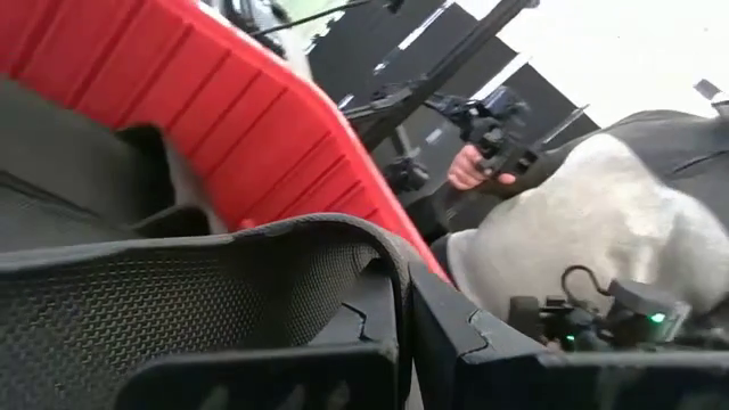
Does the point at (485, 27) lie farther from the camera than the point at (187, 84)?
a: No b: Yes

b: Yes

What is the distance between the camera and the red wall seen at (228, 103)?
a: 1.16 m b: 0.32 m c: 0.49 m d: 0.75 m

b: 0.32 m

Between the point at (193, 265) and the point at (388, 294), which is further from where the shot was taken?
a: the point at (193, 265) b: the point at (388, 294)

a: the point at (193, 265)

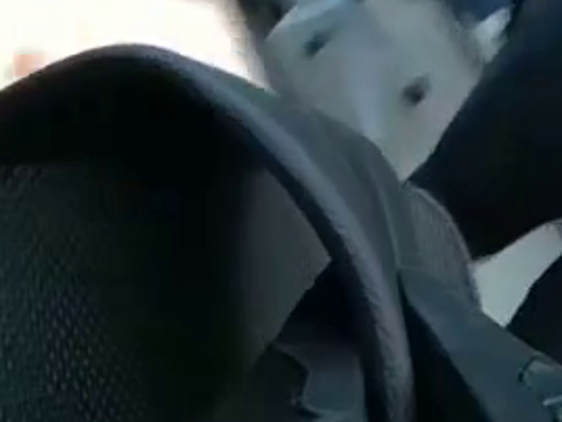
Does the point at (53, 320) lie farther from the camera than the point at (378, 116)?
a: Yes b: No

b: No

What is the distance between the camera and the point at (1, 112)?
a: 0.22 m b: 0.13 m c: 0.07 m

b: 0.13 m

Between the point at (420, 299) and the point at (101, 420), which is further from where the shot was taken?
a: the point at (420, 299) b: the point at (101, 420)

b: the point at (101, 420)

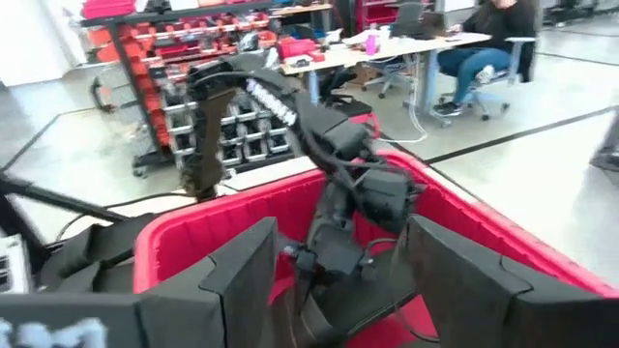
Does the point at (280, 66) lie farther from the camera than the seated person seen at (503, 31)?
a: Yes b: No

b: No

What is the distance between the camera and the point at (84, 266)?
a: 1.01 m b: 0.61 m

b: 0.61 m

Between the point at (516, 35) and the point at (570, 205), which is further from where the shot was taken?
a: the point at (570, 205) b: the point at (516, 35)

b: the point at (516, 35)

